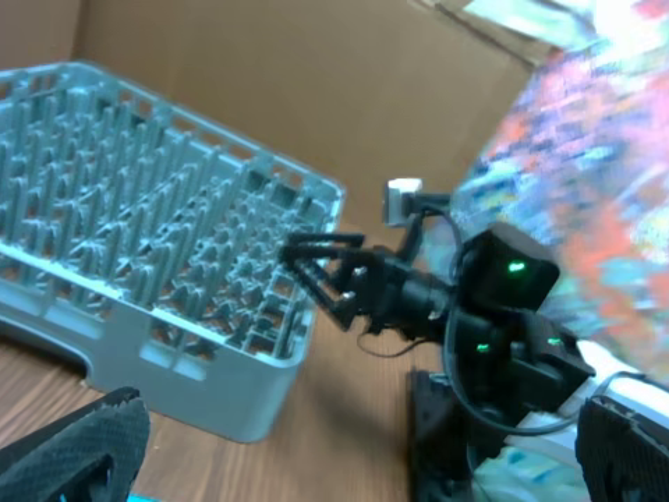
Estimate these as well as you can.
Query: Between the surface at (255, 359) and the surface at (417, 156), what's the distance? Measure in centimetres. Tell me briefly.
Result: Looks like 56.1 centimeters.
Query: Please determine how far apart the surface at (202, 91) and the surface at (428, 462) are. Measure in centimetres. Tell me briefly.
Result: Close to 71.1 centimeters.
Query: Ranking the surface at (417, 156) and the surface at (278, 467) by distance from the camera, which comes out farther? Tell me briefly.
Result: The surface at (417, 156), it's more distant.
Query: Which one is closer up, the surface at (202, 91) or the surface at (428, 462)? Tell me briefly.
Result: The surface at (428, 462) is the nearer one.
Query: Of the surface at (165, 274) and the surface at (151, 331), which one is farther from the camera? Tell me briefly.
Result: Probably the surface at (165, 274).
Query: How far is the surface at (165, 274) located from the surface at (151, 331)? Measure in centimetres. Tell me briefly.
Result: ~13.1 centimeters
